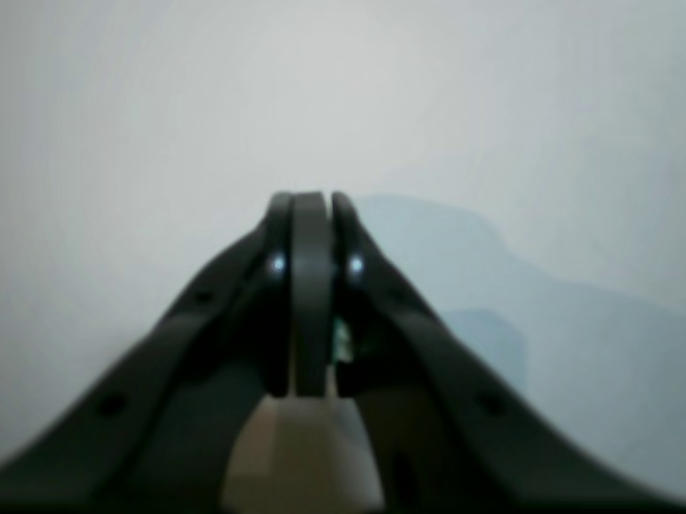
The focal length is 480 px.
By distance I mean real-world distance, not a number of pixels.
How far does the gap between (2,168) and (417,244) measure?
19.7 centimetres

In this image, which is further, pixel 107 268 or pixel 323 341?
pixel 107 268

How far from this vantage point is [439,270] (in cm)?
14.8

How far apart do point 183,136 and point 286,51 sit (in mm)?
51

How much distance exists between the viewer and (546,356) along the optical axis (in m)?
0.14

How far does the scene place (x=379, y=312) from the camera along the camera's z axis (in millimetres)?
83

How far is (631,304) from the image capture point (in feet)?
0.42

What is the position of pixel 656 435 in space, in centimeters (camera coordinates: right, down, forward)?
(8.3, 4.8, 13.6)

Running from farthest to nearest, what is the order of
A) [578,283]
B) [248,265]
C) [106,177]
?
[106,177]
[578,283]
[248,265]

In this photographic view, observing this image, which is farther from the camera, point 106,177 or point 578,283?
point 106,177

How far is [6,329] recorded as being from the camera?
244 mm

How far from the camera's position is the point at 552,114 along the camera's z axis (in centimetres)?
12.6

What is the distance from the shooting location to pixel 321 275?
9.4 centimetres

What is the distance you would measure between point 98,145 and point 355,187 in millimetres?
112

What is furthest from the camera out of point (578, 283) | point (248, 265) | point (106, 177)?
point (106, 177)

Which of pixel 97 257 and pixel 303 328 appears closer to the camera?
pixel 303 328

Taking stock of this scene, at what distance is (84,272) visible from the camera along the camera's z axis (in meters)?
0.21

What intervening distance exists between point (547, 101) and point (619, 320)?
6.0cm

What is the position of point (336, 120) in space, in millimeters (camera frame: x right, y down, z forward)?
(-2, -42, 148)

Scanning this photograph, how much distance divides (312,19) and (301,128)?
32 millimetres

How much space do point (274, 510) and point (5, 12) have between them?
0.24 m

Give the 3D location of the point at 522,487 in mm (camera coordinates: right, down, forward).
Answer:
(19, 24, 53)

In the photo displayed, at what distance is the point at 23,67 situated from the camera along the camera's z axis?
0.631 ft
